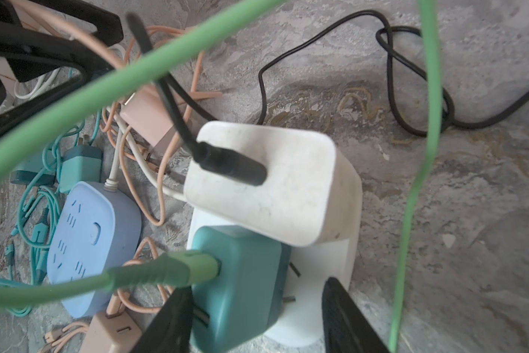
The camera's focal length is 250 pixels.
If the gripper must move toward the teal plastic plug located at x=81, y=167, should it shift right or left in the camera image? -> left
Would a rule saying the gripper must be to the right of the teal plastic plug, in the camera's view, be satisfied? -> yes
